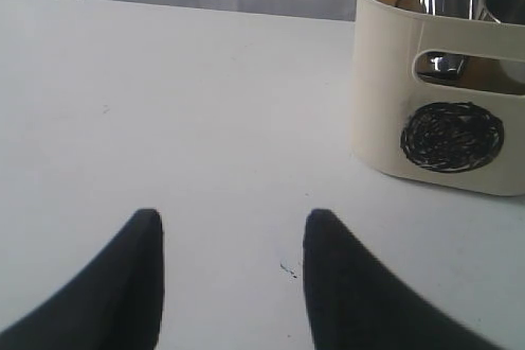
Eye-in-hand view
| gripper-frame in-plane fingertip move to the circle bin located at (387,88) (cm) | right: 13; down: 6 |
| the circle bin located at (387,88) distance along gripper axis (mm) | 297 |
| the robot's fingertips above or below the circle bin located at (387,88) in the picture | below |
